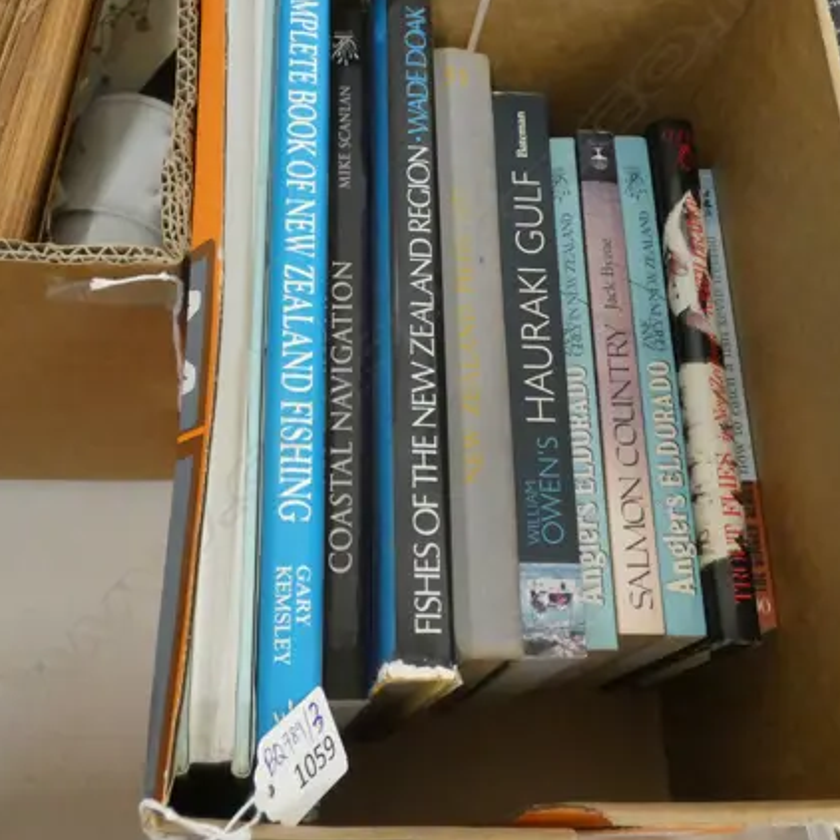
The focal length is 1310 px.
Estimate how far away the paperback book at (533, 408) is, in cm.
56.3
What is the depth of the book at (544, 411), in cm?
56.3
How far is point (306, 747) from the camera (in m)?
0.33
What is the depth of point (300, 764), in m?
0.33
